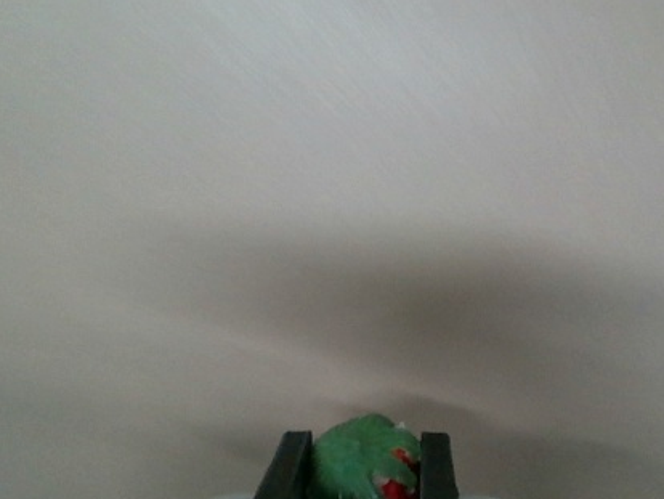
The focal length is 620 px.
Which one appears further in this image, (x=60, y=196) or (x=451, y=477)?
(x=60, y=196)

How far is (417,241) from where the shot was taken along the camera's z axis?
19.1 centimetres

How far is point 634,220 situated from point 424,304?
7.0 cm

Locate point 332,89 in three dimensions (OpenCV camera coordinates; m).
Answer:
(0.001, -0.048, 0.188)

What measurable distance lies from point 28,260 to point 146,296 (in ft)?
0.13

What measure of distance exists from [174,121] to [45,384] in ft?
0.31

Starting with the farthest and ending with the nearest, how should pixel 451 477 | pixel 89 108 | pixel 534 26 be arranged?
pixel 89 108 > pixel 534 26 > pixel 451 477

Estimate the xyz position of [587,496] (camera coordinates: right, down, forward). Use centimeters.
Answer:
(8.3, 8.0, 19.5)

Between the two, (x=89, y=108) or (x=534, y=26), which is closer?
(x=534, y=26)

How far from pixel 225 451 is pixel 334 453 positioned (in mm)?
73

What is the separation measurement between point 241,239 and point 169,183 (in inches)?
1.11

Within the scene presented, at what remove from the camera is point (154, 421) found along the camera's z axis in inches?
8.27

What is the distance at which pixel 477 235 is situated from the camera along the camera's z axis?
18.8cm

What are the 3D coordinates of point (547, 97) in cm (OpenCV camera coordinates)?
(6.5, -4.6, 17.9)

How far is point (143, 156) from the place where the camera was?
7.80 inches

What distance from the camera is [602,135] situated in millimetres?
179

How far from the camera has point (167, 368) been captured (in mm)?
207

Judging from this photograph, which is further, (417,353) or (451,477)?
(417,353)

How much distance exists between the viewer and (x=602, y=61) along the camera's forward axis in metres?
0.18

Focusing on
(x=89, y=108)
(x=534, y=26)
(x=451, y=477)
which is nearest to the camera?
(x=451, y=477)

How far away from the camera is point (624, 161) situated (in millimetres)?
179

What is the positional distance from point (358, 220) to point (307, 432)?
0.07 meters

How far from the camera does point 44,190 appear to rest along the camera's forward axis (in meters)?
0.20
